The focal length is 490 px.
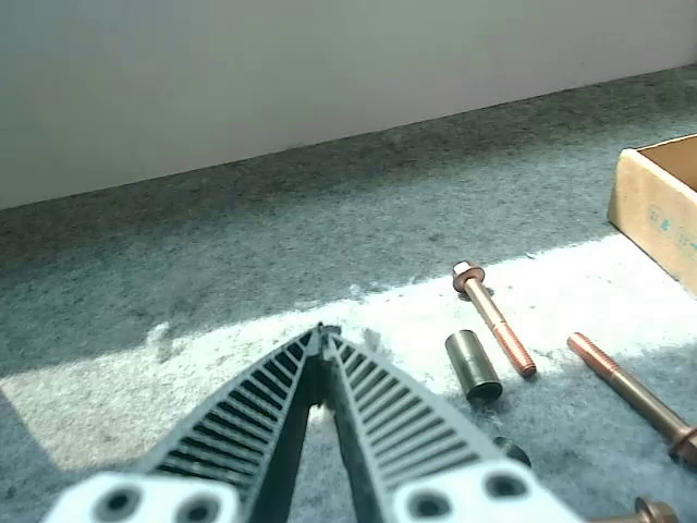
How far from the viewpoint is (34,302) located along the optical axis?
1.098 ft

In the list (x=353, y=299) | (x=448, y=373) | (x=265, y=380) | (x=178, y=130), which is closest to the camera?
(x=265, y=380)

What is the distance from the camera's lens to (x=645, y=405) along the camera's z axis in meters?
0.21

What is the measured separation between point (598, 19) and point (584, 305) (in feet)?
1.00

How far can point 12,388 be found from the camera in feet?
0.92

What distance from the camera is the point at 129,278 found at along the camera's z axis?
1.121ft

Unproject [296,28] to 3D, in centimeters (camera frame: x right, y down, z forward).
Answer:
(-4.1, -18.6, 39.5)

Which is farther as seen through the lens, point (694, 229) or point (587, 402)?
point (694, 229)

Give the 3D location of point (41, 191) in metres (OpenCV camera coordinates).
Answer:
(-0.272, -0.062, 0.438)

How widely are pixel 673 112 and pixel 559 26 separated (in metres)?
0.12

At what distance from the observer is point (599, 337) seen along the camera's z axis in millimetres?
253

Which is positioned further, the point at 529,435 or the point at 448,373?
the point at 448,373

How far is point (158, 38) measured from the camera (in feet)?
1.25

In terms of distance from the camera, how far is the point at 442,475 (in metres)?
0.08

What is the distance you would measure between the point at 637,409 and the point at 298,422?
0.18 m

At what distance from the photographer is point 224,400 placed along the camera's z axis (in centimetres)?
10.0

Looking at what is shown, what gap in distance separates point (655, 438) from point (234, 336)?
0.702 feet

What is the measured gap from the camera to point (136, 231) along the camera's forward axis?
1.261ft

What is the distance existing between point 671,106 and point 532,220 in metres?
0.21

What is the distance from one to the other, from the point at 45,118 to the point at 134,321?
0.702 ft

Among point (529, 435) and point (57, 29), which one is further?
point (57, 29)

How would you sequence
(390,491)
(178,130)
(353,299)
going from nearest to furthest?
(390,491), (353,299), (178,130)

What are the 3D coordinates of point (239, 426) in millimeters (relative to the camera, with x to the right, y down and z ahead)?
(-21, 31, 93)
